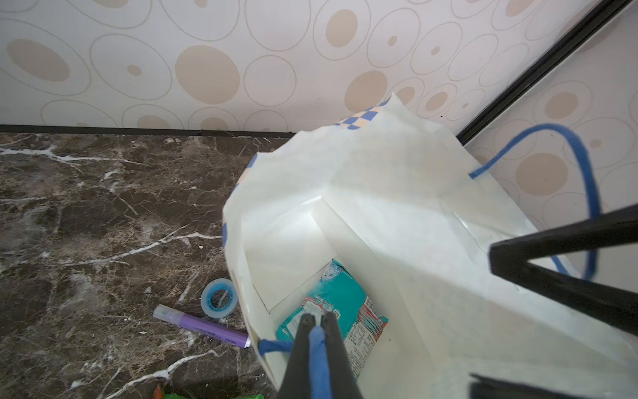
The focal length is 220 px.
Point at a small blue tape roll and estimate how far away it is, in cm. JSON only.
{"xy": [218, 284], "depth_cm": 32.6}
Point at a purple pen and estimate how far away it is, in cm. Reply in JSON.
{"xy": [164, 313], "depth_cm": 29.8}
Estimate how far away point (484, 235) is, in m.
0.21
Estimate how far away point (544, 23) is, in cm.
47.4
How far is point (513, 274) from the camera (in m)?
0.11
